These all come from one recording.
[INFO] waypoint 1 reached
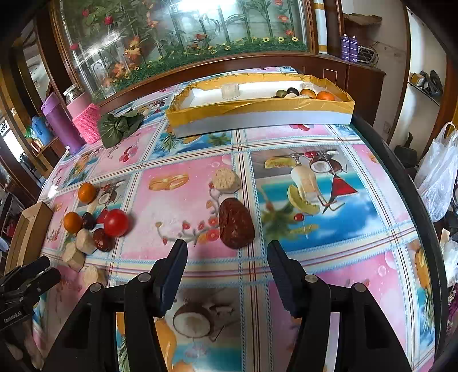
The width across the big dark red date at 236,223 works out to 3cm.
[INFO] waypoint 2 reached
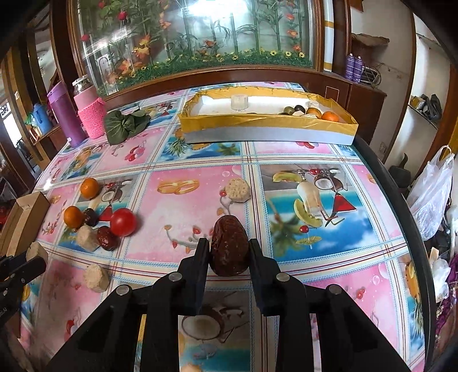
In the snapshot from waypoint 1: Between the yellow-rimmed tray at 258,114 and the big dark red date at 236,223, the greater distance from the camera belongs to the yellow-rimmed tray.
